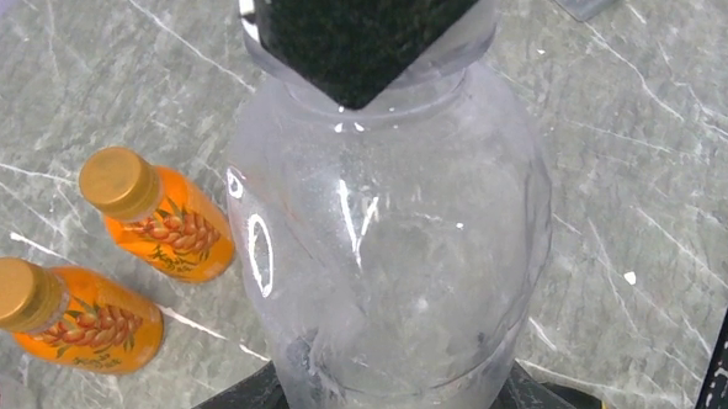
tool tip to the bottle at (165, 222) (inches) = 10.0
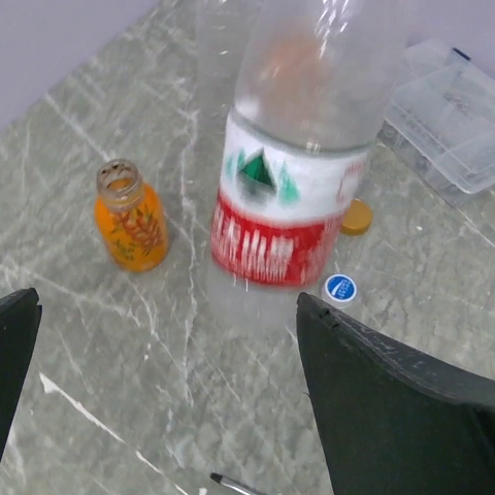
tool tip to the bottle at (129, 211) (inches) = 9.6
